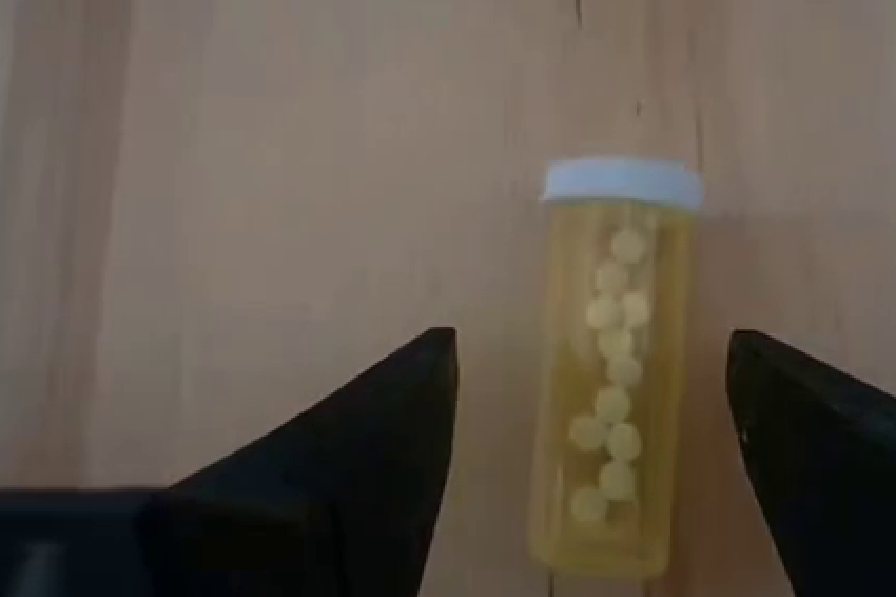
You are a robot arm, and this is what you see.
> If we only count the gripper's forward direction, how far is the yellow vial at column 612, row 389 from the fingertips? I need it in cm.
approximately 0.7 cm
